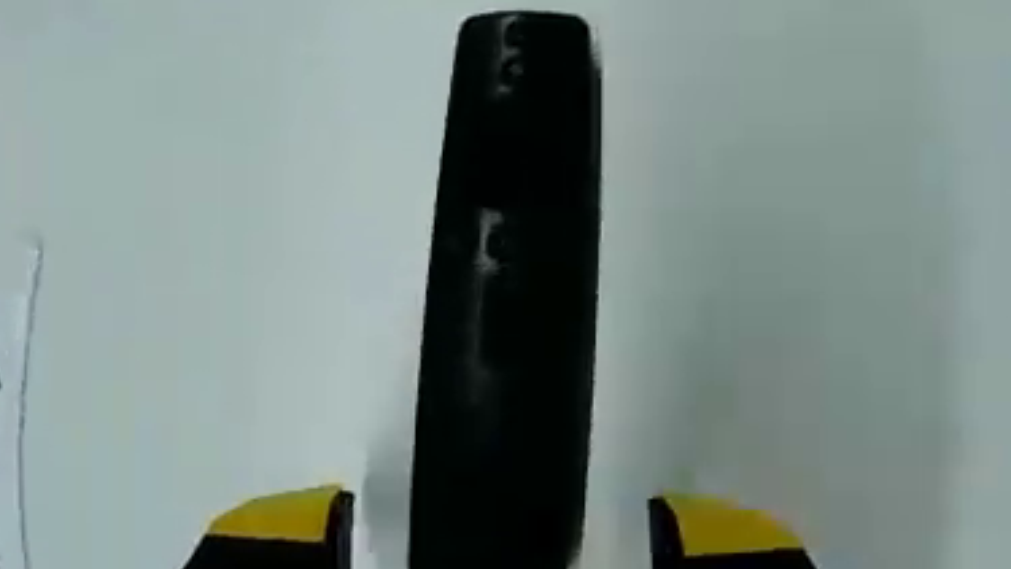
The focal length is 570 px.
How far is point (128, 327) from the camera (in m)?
0.158
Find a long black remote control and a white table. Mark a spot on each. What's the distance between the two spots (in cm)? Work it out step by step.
Long black remote control: at (508, 303), depth ≈ 12.5 cm
White table: at (888, 217), depth ≈ 15.0 cm
Offset in the image plane ≈ 12.0 cm
Depth offset = 15.0 - 12.5 = 2.5 cm
Total distance = √(offset in the image plane² + depth offset²) = √(12.0² + 2.5²) = 12.3 cm
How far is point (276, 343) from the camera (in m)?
0.154
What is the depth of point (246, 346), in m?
0.154
